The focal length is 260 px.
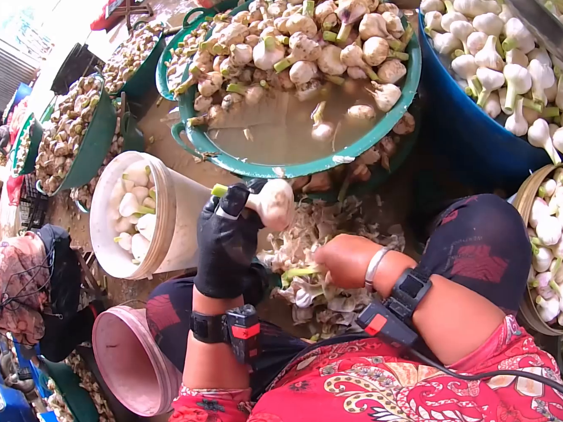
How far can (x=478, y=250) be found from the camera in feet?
0.766

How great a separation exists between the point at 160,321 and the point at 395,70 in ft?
1.901

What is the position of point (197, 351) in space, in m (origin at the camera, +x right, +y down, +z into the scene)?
(-0.107, 0.171, 0.271)

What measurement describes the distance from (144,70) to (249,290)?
1169mm

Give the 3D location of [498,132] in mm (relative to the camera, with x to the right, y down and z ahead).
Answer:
(400, -148, 338)

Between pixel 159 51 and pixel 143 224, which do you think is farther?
pixel 159 51

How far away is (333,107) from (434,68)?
251mm

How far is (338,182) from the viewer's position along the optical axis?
22.64 inches

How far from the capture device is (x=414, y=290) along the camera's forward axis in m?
0.241

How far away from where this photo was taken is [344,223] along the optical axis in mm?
667

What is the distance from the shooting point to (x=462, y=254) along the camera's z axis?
0.252 metres

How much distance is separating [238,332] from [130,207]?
513 mm

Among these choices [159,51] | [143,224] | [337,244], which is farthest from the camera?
[159,51]

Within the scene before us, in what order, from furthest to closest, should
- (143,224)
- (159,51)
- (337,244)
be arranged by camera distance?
(159,51), (143,224), (337,244)

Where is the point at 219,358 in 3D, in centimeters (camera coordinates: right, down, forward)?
(-7.8, 17.4, 26.6)

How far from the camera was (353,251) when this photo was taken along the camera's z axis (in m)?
0.303

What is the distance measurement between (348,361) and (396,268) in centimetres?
12.4

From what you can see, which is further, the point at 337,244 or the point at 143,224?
the point at 143,224

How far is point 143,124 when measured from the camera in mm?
1098

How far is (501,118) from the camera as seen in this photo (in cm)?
32.5

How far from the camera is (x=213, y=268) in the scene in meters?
0.279

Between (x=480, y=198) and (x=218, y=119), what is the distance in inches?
19.86
